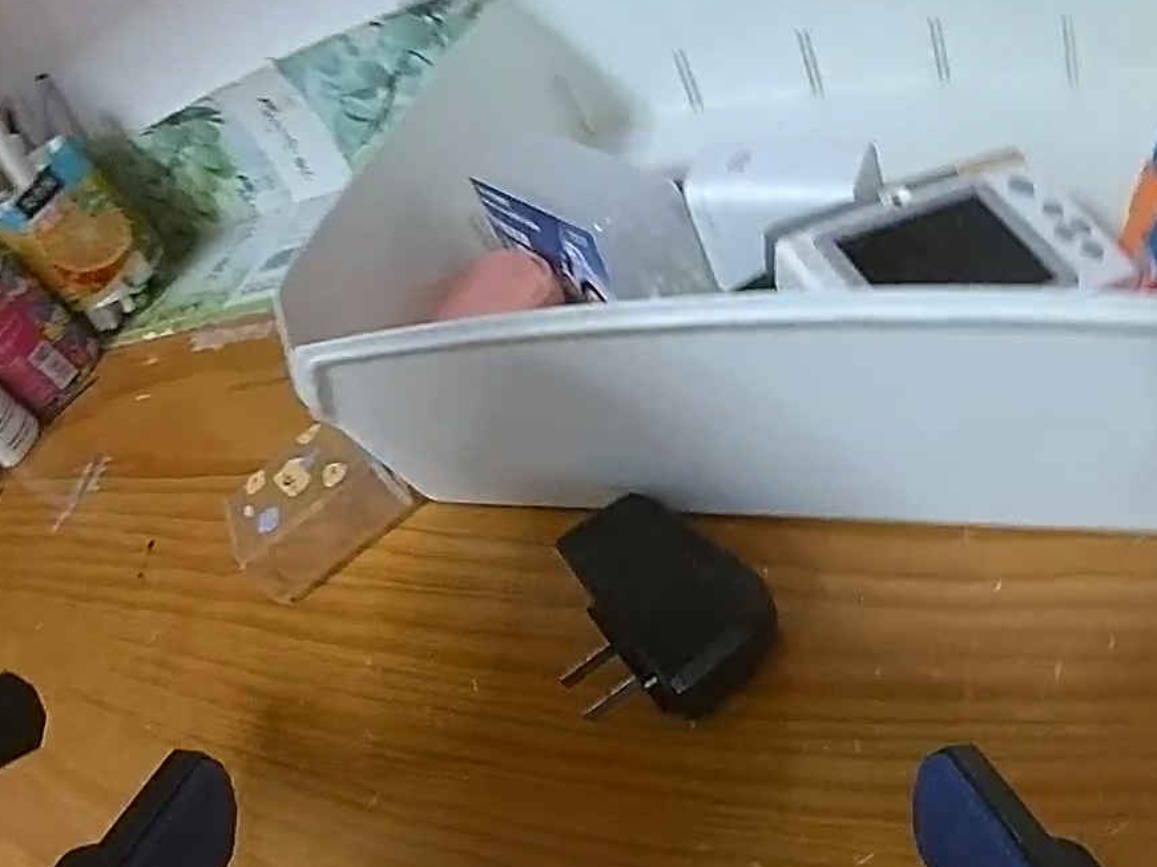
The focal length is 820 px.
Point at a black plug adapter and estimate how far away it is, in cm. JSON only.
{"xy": [680, 608], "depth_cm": 19.3}
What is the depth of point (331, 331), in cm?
24.9
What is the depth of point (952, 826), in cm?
9.3
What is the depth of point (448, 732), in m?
0.23
